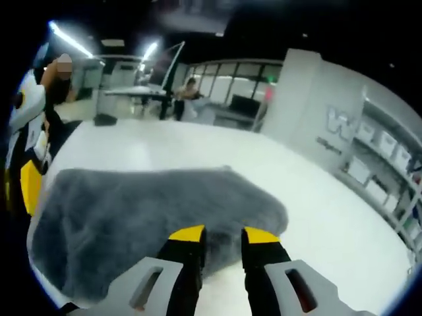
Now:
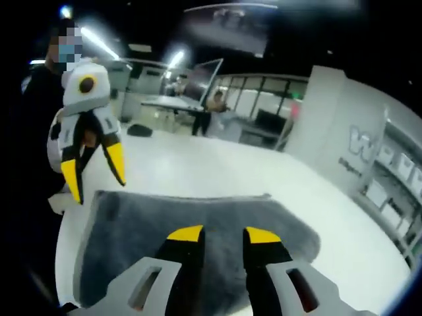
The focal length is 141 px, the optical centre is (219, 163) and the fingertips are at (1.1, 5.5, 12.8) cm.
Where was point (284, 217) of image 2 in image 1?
[240, 186]
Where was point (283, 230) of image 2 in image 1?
[239, 200]
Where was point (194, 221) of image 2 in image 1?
[145, 193]
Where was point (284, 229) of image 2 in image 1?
[240, 199]
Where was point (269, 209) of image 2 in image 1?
[223, 178]
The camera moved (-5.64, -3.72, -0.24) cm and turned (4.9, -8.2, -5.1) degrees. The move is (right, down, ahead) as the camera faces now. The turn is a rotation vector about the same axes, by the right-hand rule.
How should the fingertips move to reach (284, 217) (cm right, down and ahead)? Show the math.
In image 1: (240, 186)
Lens distortion: too large to triangulate
Depth by eye ≈ 23.6 cm
Right of the camera ≈ 12.5 cm
Down from the camera ≈ 10.4 cm
From the fingertips = (right, down, depth) - fingertips = (12.5, 10.4, 23.6) - (1.1, 5.5, 12.8) = (11.4, 4.9, 10.8) cm
Would closing now pinch that exact spot? no
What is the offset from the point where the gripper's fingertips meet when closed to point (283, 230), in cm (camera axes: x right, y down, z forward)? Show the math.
In image 1: (239, 200)
Lens distortion: too large to triangulate
Depth by eye ≈ 20.5 cm
Right of the camera ≈ 10.9 cm
Down from the camera ≈ 11.4 cm
From the fingertips = (right, down, depth) - fingertips = (10.9, 11.4, 20.5) - (1.1, 5.5, 12.8) = (9.8, 5.9, 7.7) cm
Would closing now pinch that exact spot? no
